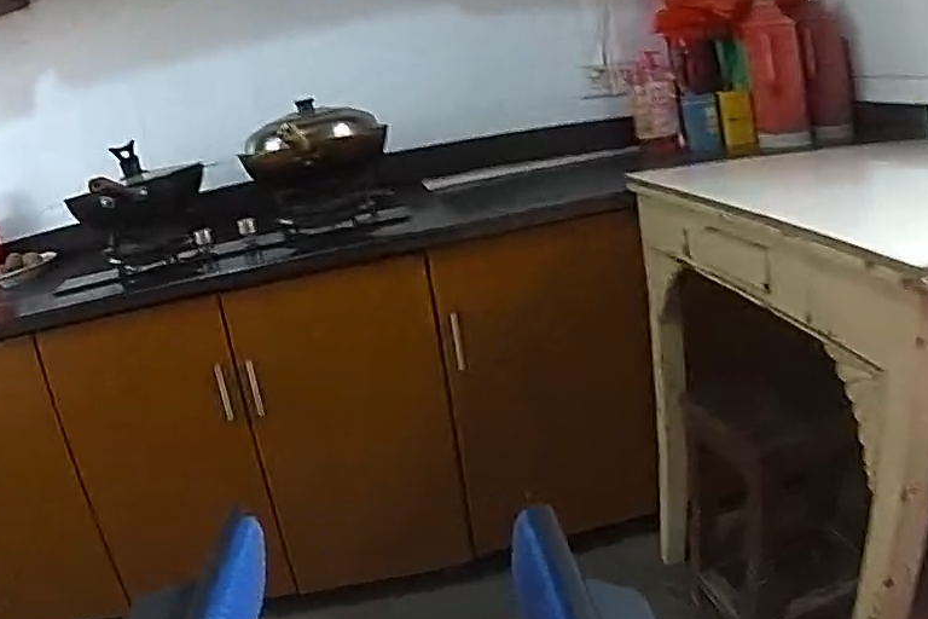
Query: If the robot shifts sideways to the camera's left, does it go toward or away from the pot at (308, 145)?
Result: toward
Query: Is it true that the pot at (308, 145) is anywhere but the left half of the image?
Result: no
